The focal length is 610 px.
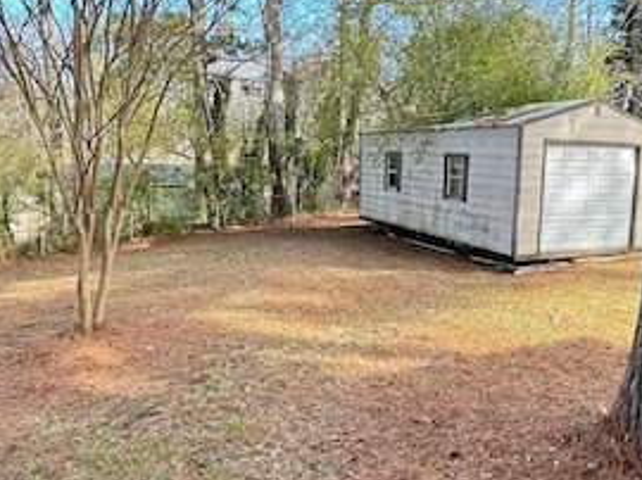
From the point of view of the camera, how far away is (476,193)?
8039mm

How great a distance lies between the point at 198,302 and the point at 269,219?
6605 millimetres

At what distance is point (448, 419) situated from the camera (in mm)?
3280

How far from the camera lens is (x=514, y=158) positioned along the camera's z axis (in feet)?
23.6

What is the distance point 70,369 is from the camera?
4.38 m

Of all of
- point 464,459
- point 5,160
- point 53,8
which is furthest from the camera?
point 5,160

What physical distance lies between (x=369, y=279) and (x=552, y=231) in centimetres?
246

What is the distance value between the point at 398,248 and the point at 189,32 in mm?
5822

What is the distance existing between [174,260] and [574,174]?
18.5 ft

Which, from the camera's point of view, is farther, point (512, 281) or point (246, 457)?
point (512, 281)

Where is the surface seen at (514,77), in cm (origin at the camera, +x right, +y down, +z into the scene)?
(336, -279, 1012)

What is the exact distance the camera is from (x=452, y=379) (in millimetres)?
3914

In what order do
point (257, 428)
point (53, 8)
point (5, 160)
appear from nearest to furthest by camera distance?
point (257, 428), point (53, 8), point (5, 160)

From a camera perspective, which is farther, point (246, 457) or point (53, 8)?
point (53, 8)

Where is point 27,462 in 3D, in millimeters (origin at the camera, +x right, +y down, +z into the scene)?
(-1437, 1100, 3115)

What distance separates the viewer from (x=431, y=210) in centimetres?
918

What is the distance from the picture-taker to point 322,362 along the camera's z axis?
441 centimetres

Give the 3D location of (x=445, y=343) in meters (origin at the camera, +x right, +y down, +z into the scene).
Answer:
(1.00, 0.81, 4.72)

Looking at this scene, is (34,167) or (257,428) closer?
(257,428)

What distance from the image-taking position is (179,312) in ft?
19.2

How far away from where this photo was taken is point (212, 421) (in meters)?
3.47

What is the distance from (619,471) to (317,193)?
11.8 meters

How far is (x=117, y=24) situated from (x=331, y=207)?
10.0 metres
